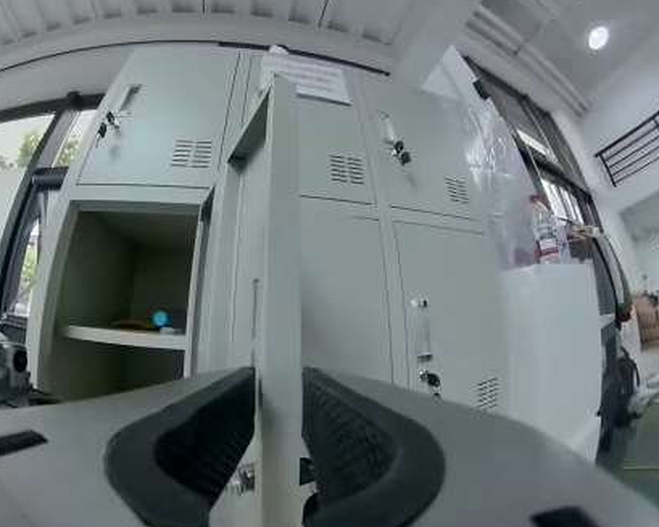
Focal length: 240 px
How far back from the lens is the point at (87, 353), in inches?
Roughly 12.8 in from the viewpoint.
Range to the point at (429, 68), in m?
About 1.298 m.
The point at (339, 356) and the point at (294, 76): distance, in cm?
approx 60.3 cm
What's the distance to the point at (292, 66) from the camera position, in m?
Close to 0.495 m.
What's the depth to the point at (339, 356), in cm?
The camera is 35.4 cm from the point at (339, 356).
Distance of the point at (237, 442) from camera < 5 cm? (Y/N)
N
